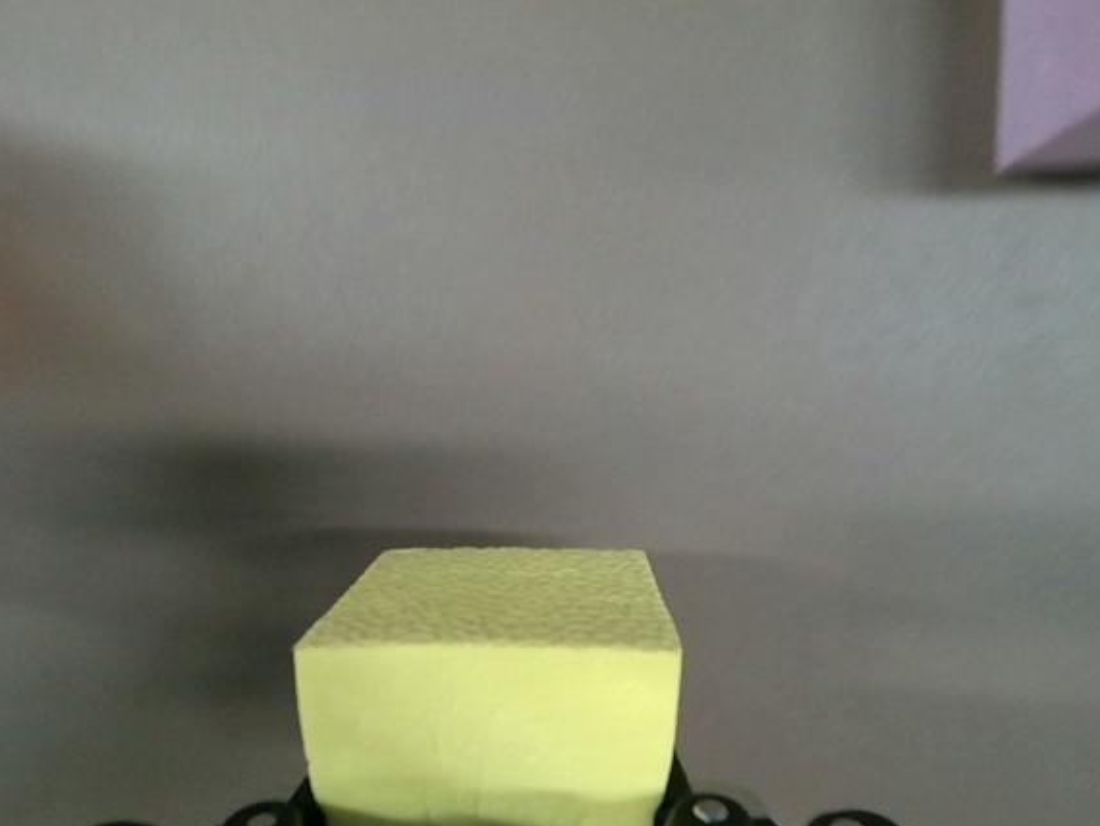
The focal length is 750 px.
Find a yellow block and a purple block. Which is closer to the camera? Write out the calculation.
Yellow block: pixel (487, 693), depth ≈ 11.1 cm
Purple block: pixel (1083, 62), depth ≈ 17.0 cm
Comparison: 11.1 < 17.0
Answer: yellow block
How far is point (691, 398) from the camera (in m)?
0.23
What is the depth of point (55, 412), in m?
0.25
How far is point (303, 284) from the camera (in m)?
0.24
